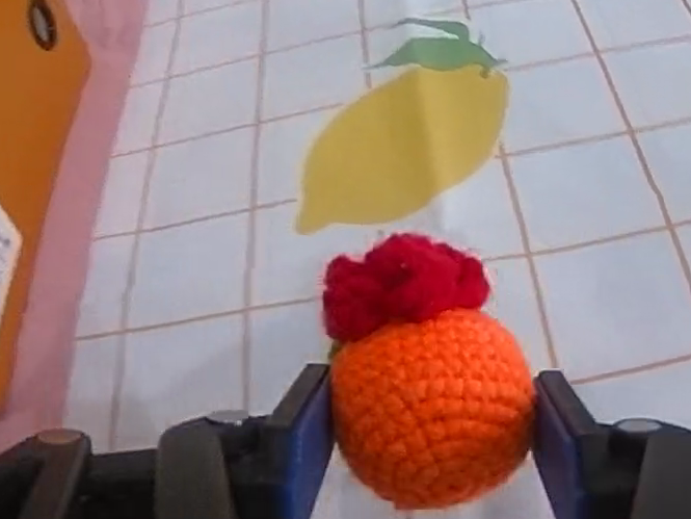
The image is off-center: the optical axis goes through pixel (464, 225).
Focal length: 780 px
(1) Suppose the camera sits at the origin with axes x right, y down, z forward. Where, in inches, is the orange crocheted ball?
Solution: 0.0, 1.2, 4.8
